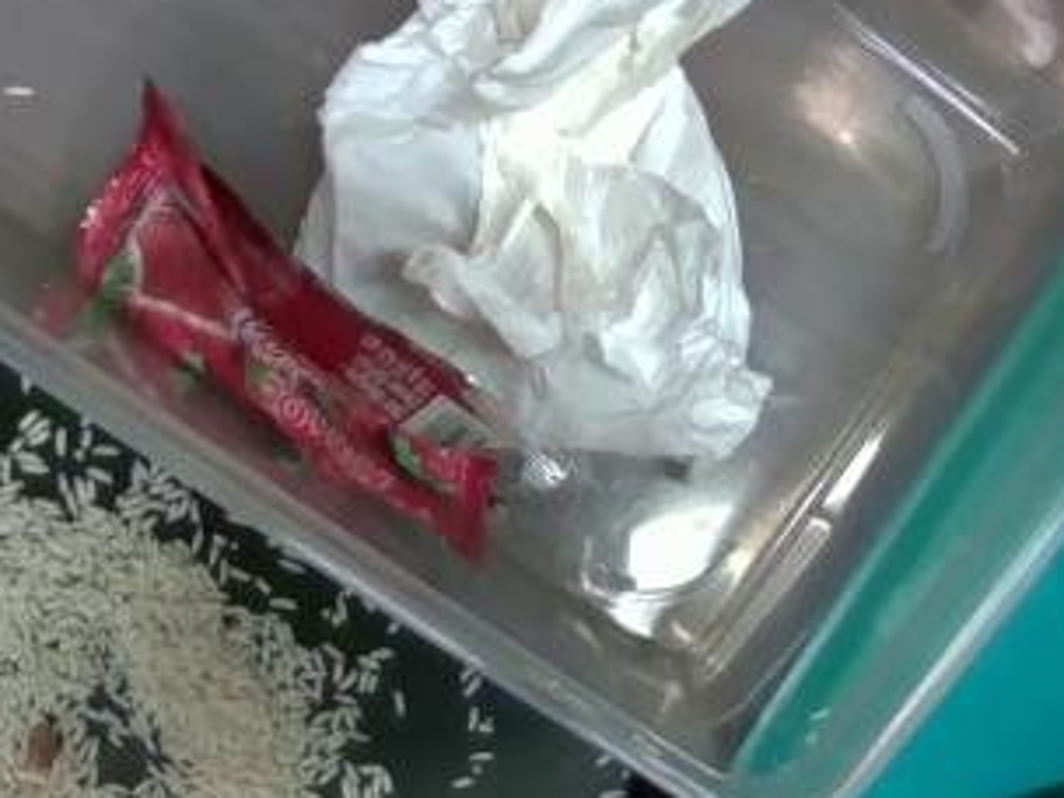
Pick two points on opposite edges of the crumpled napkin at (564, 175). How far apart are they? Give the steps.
Real size ≈ 9.4 cm
Endpoints: (323, 154), (734, 191)
Size in pixels = sqrt((734 - 323)^2 + (191 - 154)^2) = 413 px
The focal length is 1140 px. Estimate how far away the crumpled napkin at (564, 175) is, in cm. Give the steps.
Distance = focal length * real size / size in pixels = 1140 * 9.4 / 413 = 25.9 cm
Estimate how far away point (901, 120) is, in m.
0.287
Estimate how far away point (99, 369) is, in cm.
19.1
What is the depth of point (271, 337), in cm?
23.8
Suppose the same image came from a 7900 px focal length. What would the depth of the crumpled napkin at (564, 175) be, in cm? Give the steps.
Distance = focal length * real size / size in pixels = 7900 * 9.4 / 413 = 179.8 cm
